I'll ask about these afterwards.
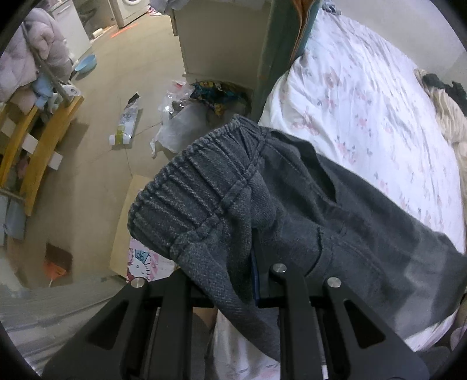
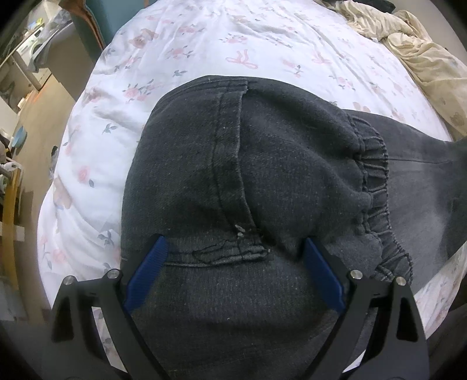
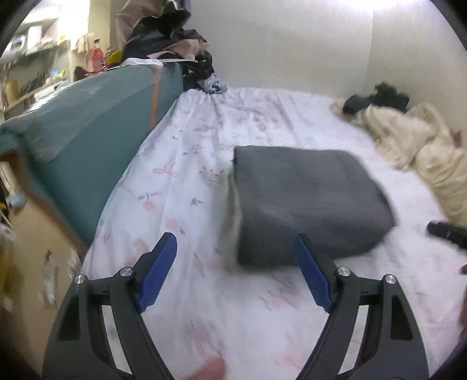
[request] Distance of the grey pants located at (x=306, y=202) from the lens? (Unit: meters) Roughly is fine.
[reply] Estimated at 0.21 m.
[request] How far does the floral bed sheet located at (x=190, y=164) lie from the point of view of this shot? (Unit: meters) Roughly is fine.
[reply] Somewhere near 0.32 m.
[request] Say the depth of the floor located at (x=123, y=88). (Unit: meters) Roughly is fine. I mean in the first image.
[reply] Its depth is about 0.83 m.
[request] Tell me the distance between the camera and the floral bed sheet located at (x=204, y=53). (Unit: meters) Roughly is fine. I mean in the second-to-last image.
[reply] That's 0.22 m.
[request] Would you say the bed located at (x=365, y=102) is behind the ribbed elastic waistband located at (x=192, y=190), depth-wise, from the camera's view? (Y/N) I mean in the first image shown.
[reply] Y
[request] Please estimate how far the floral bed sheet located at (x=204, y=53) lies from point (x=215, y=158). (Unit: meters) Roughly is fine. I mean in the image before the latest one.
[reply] I get 0.23 m.
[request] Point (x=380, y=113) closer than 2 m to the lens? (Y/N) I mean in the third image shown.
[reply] Y
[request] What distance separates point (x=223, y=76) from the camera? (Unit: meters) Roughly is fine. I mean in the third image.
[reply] Roughly 1.05 m.
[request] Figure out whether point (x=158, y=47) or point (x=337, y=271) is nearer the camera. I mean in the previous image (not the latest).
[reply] Going with point (x=337, y=271).
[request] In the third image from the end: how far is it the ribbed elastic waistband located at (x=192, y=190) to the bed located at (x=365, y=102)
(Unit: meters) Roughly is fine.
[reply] Looks like 0.43 m.
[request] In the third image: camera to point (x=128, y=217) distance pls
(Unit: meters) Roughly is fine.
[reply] Estimated at 0.21 m.
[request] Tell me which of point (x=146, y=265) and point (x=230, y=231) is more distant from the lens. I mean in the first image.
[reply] Point (x=146, y=265) lies farther out.
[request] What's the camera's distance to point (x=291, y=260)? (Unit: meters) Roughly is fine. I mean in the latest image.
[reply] About 0.17 m from the camera.
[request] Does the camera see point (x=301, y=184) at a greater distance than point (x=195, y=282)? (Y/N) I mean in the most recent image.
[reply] Y
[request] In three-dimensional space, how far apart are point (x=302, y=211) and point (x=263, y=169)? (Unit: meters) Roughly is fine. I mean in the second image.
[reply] That's roughly 0.03 m.
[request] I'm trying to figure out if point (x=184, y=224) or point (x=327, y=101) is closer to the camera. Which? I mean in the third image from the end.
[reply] Point (x=184, y=224) is in front.
